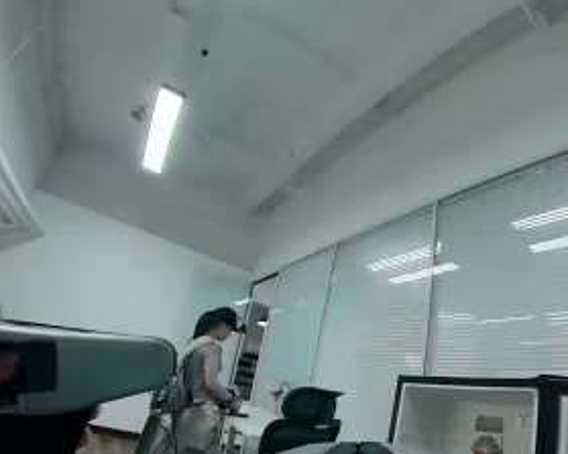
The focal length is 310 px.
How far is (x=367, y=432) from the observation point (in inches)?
59.93

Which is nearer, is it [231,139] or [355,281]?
[355,281]

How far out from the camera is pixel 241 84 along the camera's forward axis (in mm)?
2822

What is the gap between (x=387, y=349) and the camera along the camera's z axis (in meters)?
1.68

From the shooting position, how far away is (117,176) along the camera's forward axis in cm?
404.4

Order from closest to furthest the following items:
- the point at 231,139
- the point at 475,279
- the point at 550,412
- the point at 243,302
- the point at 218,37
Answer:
the point at 550,412 < the point at 475,279 < the point at 218,37 < the point at 231,139 < the point at 243,302

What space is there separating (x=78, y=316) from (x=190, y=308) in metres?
1.36

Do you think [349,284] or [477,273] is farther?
[349,284]

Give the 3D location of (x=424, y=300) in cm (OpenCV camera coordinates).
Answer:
(79.0, 40.0, 158.1)

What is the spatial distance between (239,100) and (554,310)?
2.98 metres

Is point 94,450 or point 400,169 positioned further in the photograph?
point 94,450

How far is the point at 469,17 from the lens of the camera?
5.289 feet

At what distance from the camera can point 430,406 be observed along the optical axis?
75.6cm

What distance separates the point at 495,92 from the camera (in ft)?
5.57

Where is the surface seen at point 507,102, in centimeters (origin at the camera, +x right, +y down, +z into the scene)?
(131.0, -84.2, 157.4)

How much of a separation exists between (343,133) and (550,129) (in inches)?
77.79

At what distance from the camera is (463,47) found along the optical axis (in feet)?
6.34

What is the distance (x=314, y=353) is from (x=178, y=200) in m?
2.93

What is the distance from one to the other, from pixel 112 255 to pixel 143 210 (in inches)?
27.03

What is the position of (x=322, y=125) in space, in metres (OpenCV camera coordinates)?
(0.340, -0.971, 2.937)

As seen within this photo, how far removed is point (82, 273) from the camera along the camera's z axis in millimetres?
3545

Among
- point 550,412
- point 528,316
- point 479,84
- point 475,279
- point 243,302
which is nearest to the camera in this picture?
point 550,412

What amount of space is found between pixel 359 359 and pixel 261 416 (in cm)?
98.5
